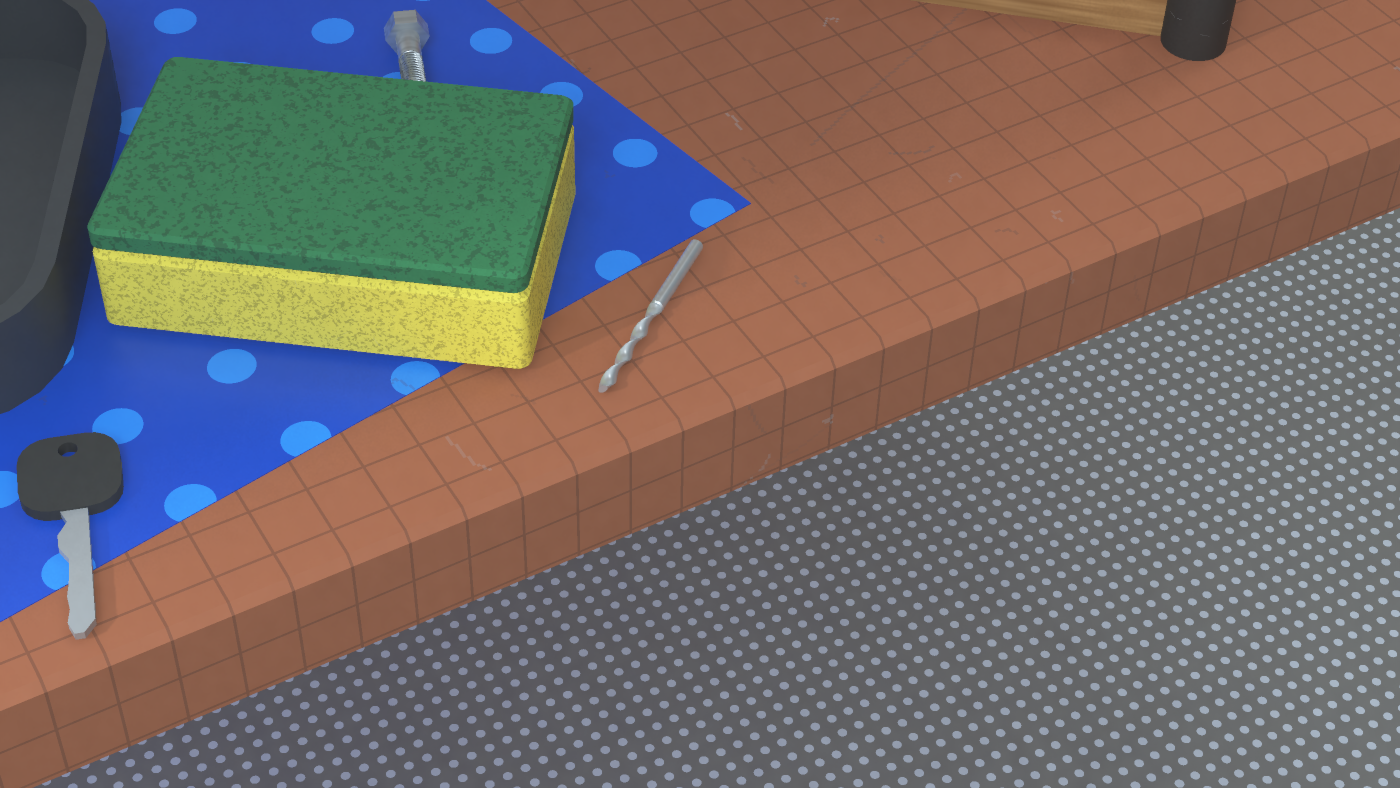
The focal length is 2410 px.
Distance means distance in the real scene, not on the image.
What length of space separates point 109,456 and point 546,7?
179 millimetres

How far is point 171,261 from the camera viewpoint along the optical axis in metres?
0.505

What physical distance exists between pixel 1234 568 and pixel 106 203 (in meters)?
0.993

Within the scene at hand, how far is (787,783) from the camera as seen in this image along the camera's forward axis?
1.278m

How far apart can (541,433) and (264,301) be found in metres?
0.065

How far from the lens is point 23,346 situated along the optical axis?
19.59 inches

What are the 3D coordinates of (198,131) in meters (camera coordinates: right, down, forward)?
(-0.109, -0.057, 0.524)

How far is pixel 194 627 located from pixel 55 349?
0.258 ft

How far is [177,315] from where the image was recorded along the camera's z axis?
1.691 feet

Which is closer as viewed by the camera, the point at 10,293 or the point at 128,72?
the point at 10,293

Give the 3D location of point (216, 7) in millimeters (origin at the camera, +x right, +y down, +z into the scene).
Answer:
(-121, -97, 604)

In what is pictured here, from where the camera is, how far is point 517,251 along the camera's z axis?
49.9cm

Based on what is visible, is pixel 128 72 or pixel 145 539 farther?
pixel 128 72

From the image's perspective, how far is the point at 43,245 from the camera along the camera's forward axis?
50.6 centimetres

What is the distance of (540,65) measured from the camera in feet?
1.936

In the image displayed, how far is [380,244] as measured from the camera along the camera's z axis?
1.640 ft

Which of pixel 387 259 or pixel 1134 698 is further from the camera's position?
pixel 1134 698
